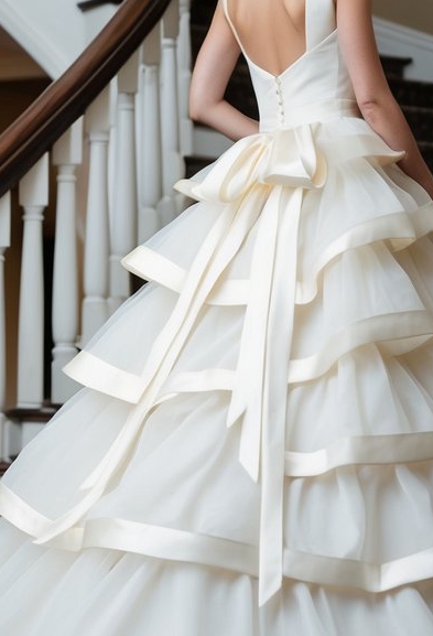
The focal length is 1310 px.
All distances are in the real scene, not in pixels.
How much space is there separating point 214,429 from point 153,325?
314 mm

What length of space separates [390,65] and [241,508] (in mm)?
3648

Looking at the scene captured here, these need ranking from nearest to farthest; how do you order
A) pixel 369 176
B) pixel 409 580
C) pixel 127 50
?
pixel 409 580 < pixel 369 176 < pixel 127 50

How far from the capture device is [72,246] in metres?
3.14

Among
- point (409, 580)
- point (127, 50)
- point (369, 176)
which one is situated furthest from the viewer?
point (127, 50)

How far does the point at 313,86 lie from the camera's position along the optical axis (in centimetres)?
250

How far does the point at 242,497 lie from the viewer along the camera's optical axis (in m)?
2.05

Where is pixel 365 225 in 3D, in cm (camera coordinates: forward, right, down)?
(227, 26, -16)

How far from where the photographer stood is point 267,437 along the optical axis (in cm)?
208

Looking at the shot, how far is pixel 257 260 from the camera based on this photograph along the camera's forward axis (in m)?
2.31

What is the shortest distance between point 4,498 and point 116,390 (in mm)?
268

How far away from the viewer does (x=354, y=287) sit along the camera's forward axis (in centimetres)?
223

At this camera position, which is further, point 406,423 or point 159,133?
point 159,133

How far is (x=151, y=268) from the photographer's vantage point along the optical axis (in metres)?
2.45

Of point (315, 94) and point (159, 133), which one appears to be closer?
point (315, 94)

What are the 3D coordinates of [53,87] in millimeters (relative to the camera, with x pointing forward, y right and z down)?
(2973, -371, -524)

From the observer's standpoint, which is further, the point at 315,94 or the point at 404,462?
the point at 315,94

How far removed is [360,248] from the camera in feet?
7.52

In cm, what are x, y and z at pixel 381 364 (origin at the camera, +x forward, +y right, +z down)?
(218, 28, 8)

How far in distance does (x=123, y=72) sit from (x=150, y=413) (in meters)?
1.19

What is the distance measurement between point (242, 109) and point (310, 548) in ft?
8.75

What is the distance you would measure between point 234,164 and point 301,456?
0.64m

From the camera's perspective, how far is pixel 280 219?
2.35 metres
